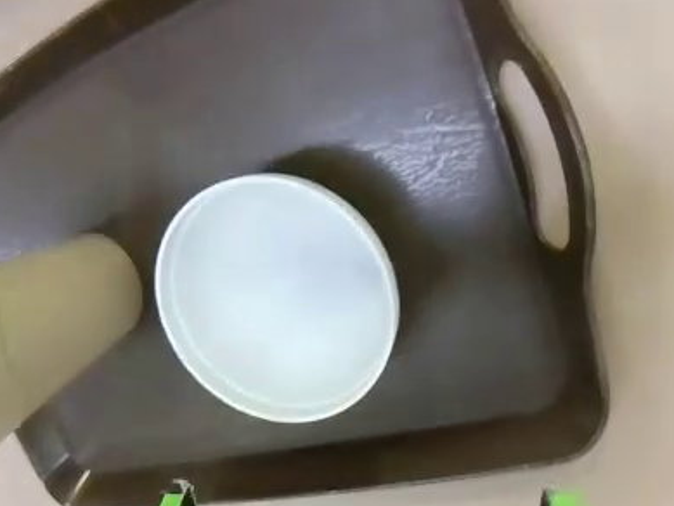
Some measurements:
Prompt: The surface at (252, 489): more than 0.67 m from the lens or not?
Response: No.

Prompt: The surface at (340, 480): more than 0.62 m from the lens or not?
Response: No.

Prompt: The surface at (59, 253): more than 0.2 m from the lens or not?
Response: Yes.

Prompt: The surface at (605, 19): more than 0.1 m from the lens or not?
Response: Yes.

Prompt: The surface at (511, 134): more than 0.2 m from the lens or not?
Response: Yes.

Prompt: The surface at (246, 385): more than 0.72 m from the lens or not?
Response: No.

